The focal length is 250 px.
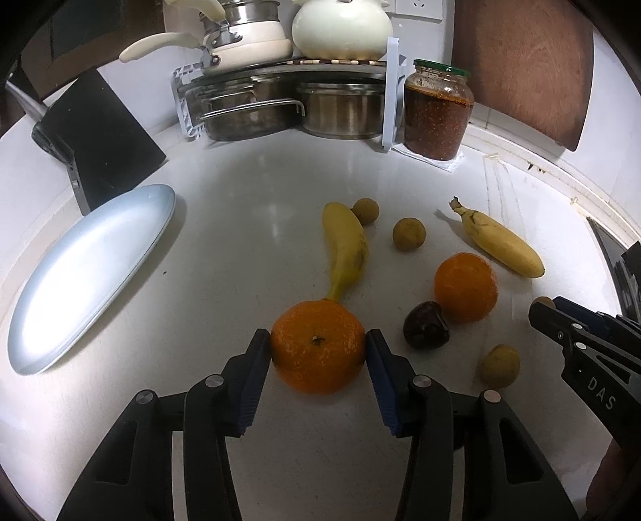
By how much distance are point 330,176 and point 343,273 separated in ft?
0.53

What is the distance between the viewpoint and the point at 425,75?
220mm

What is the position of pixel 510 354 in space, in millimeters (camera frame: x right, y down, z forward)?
(114, 48, 106)

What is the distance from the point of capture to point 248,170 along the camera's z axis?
0.29 metres

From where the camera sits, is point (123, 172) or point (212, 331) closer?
point (212, 331)

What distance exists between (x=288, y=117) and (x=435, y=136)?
252 millimetres

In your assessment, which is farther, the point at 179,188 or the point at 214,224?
the point at 179,188

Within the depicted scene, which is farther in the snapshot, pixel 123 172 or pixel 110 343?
pixel 123 172

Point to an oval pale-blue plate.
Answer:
(88,277)

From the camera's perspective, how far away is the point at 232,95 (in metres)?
0.31

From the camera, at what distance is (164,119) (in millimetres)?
372

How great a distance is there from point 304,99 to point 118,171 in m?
0.31

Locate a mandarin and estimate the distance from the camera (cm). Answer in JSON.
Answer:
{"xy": [319, 353], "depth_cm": 9.7}

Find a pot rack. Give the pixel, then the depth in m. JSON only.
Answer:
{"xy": [391, 100], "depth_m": 0.239}

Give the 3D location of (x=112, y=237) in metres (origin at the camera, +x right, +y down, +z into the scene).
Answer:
(-0.247, -0.042, 0.218)

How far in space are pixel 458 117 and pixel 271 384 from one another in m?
0.36

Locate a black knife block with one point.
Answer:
(100, 136)

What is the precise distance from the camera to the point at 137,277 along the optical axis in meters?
0.18

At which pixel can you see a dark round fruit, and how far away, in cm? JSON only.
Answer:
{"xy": [426, 331], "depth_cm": 12.4}

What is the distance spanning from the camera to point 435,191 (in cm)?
24.7

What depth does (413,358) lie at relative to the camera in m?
0.13

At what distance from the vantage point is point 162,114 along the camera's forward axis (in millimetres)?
361
